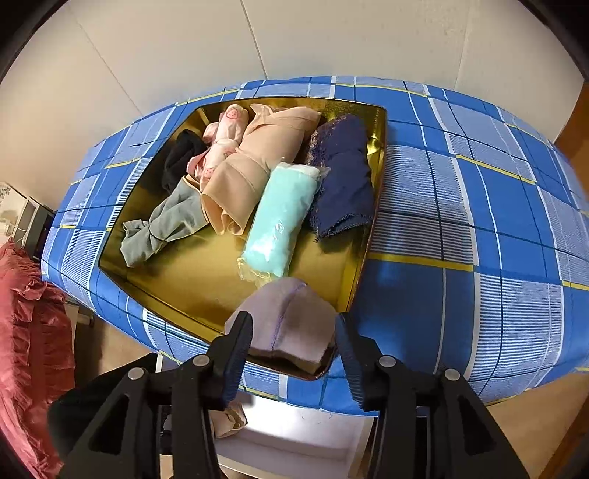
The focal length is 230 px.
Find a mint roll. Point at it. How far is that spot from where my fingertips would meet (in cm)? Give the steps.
Where the fingertips would meet: at (295, 319), depth ~ 12.9 cm
Mint roll: at (280, 217), depth ~ 17.8 cm
Forward = object depth - fingertip depth = 17.8 - 12.9 = 4.9 cm
Right of the fingertips ~ -1.2 cm
Down from the fingertips ~ -6.8 cm
Total distance = sqrt(forward**2 + right**2 + down**2) = sqrt(4.9**2 + (-1.2)**2 + (-6.8)**2) = 8.5 cm
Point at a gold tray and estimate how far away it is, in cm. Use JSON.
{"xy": [206, 265], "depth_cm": 22.7}
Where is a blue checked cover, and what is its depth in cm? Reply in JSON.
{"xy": [460, 221], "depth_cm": 18.5}
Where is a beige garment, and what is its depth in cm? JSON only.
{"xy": [254, 162], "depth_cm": 19.0}
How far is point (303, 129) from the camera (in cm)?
21.4
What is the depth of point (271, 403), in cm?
38.2
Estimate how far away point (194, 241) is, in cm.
24.0
